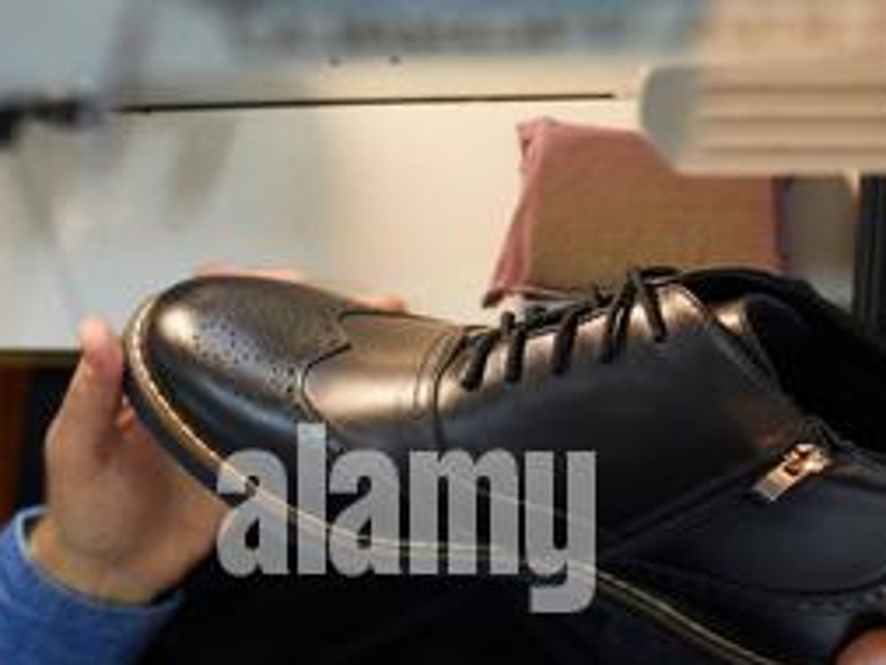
### distance camera the black leather boot
Measure in cm. Format: JSON
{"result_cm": 76.7}

### Depth to the pink cloth @ [621, 215], please. Measure in cm. Format: JSON
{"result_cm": 82.2}

